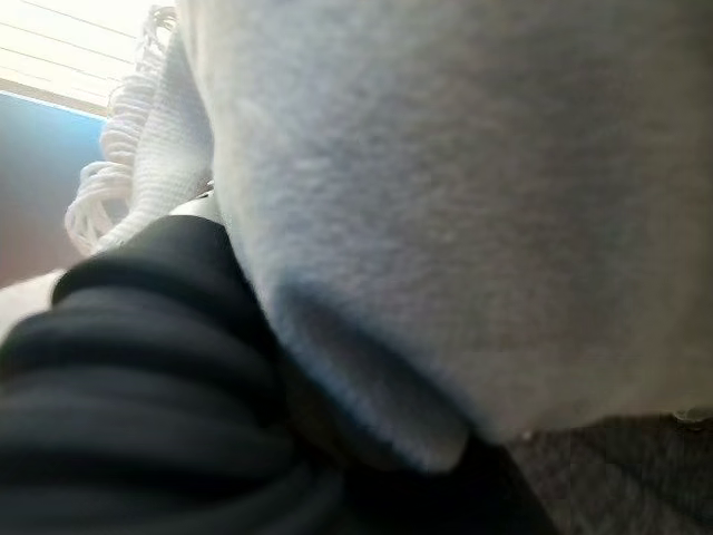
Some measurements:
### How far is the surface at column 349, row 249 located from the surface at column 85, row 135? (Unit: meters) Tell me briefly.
Best guess: 0.694 m.

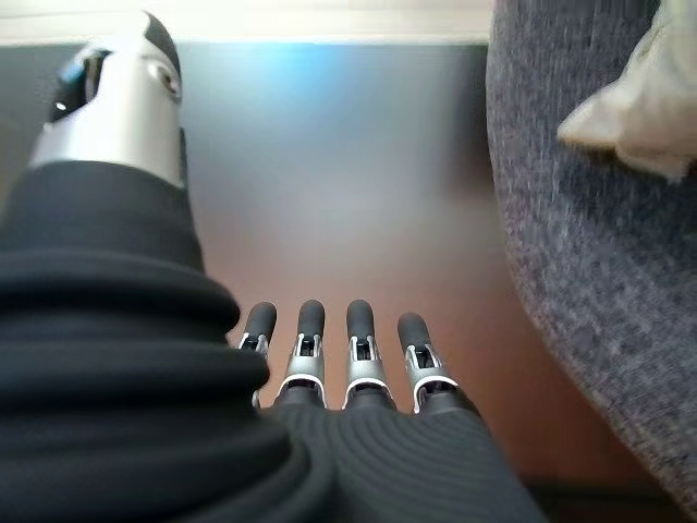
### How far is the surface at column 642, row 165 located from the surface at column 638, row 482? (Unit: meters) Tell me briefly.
Best guess: 0.638 m.

